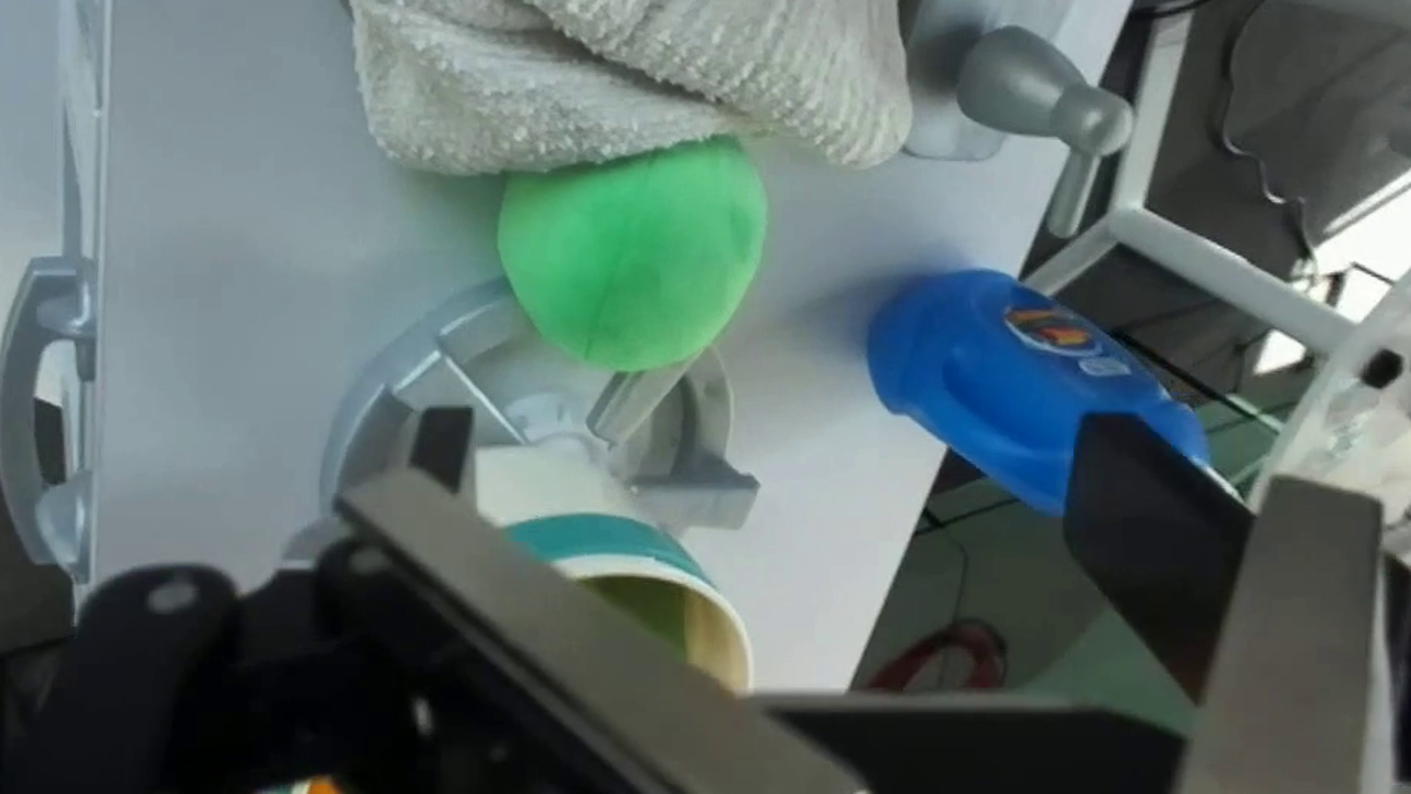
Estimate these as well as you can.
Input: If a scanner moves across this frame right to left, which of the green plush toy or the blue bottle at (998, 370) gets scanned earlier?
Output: the blue bottle
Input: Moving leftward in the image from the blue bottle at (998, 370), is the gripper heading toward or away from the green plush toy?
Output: toward
